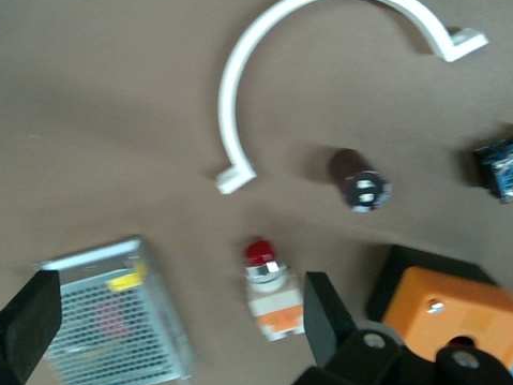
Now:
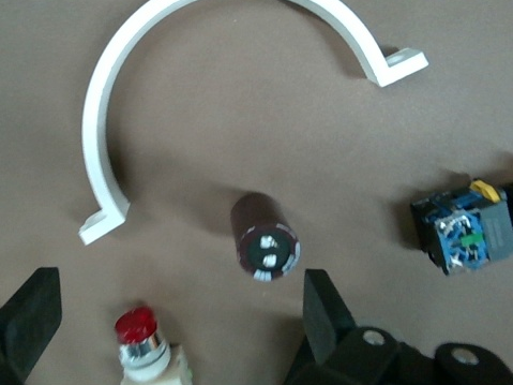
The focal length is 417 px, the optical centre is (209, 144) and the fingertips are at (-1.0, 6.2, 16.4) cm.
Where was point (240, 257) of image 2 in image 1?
[342, 196]
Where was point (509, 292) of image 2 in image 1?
out of view
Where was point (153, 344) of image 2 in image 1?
[274, 266]
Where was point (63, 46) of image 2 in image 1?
[197, 49]
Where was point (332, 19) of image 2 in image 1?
[406, 12]
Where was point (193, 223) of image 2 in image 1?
[298, 175]
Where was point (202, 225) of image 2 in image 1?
[306, 177]
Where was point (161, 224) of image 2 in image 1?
[274, 178]
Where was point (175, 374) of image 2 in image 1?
[291, 287]
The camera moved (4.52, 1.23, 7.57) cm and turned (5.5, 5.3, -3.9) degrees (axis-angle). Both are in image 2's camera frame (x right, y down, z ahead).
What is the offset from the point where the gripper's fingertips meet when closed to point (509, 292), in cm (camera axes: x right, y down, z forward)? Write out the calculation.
Same point in image 1: out of view, so can't triangulate
Depth by eye ≈ 25.3 cm
Right of the camera ≈ 18.5 cm
Down from the camera ≈ 9.1 cm
From the fingertips = (right, down, depth) - fingertips = (18.5, 9.1, 25.3) - (-1.0, 6.2, 16.4) = (19.5, 2.9, 8.9) cm
Between the fingers? no
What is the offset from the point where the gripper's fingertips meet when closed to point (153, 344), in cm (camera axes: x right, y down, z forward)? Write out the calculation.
Same point in image 1: (274, 266)
Lens distortion: small
Corrected for the turn = (274, 266) rotated by (-5.5, -5.3, 3.9) degrees = (226, 312)
Disparity in x = 226 - 153 = 73 px
Pixels from centre = 226 - 209 = 17 px
Depth = (focal length × move right - pixels from centre × move ahead) / disparity = (417 × 4.52 - 17 × 7.57) / 73 = (1884.84 - 128.69) / 73 = 1756.15 / 73 = 24.1 cm
Right of the camera = (x - centre x) × depth / focal length = (153 - 209) × 24.1 / 417 = -3.2 cm
Down from the camera = (y - centre y) × depth / focal length = (344 - 144) × 24.1 / 417 = 11.6 cm
From the fingertips = (right, down, depth) - fingertips = (-3.2, 11.6, 24.1) - (-1.0, 6.2, 16.4) = (-2.2, 5.4, 7.7) cm
Between the fingers? no
